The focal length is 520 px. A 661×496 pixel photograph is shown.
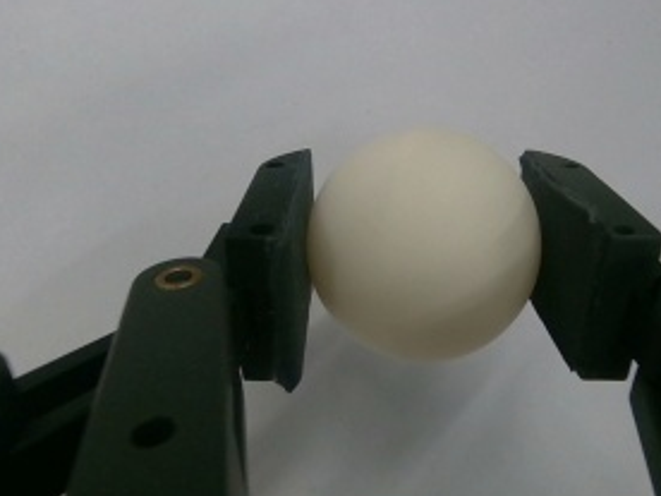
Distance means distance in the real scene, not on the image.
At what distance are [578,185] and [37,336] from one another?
120 mm

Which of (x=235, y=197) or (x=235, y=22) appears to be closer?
(x=235, y=197)

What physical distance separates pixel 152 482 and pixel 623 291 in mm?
70

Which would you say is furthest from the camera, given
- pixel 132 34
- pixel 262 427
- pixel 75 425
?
pixel 132 34

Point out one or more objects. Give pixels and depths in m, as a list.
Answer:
- white ball (422,259): 0.083 m

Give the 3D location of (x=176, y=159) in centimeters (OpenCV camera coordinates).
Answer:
(-4.2, -2.4, 14.7)

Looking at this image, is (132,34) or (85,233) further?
(132,34)

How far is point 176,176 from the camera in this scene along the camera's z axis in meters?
0.14

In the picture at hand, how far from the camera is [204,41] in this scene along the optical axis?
0.549ft

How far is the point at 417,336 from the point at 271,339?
2.4 centimetres

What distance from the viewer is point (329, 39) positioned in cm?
17.3

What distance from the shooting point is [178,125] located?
0.499 feet

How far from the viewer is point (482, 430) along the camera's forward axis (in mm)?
122

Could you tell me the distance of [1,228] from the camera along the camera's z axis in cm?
13.5

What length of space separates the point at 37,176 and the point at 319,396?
0.09 m

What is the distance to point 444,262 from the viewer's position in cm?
8.3

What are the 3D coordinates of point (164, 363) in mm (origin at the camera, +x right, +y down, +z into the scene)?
(-19, 13, 63)

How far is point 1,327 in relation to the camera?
124mm
